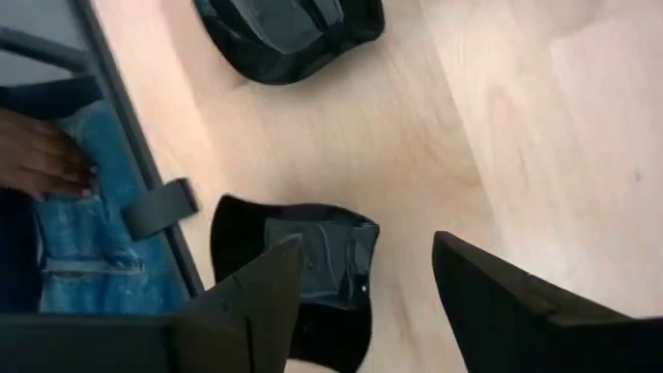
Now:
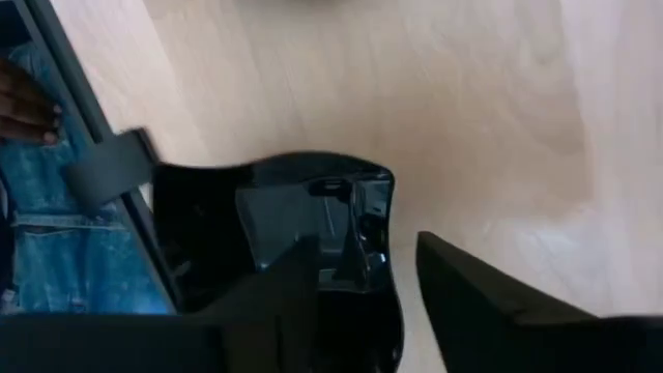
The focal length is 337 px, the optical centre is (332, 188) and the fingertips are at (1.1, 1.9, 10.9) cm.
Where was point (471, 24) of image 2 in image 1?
[402, 107]
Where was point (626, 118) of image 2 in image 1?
[504, 169]
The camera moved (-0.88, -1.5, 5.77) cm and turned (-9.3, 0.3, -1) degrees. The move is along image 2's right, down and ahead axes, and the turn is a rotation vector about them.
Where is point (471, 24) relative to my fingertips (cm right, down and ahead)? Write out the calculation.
Match in image 1: (402, 107)
Lens distortion: small
Corrected for the turn = (402, 107) rotated by (9.3, -0.3, 1) degrees = (406, 48)
Shift in x = 406 - 471 = -65 px
Pixels from centre = 406 - 332 = 74 px
Depth = (focal length * move right - pixels from centre * move ahead) / shift = (337 * (-0.88) - 74 * 5.77) / (-65) = (-296.56 - 426.98) / (-65) = -723.54 / (-65) = 11.1 cm
Right of the camera = (x - centre x) * depth / focal length = (471 - 332) * 11.1 / 337 = 4.6 cm
Down from the camera = (y - centre y) * depth / focal length = (24 - 188) * 11.1 / 337 = -5.4 cm
From the fingertips = (right, down, depth) - fingertips = (4.6, -5.4, 11.1) - (1.1, 1.9, 10.9) = (3.5, -7.3, 0.2) cm
Between the fingers? no
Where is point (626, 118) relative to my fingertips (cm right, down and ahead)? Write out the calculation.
Match in image 1: (504, 169)
Lens distortion: small
Corrected for the turn = (504, 169) rotated by (9.3, -0.3, 1) degrees = (506, 116)
Shift in x = 506 - 626 = -120 px
Pixels from centre = 506 - 332 = 174 px
Depth = (focal length * move right - pixels from centre * move ahead) / shift = (337 * (-0.88) - 174 * 5.77) / (-120) = (-296.56 - 1003.98) / (-120) = -1300.54 / (-120) = 10.8 cm
Right of the camera = (x - centre x) * depth / focal length = (626 - 332) * 10.8 / 337 = 9.4 cm
Down from the camera = (y - centre y) * depth / focal length = (118 - 188) * 10.8 / 337 = -2.2 cm
From the fingertips = (right, down, depth) - fingertips = (9.4, -2.2, 10.8) - (1.1, 1.9, 10.9) = (8.3, -4.1, -0.1) cm
Between the fingers? no
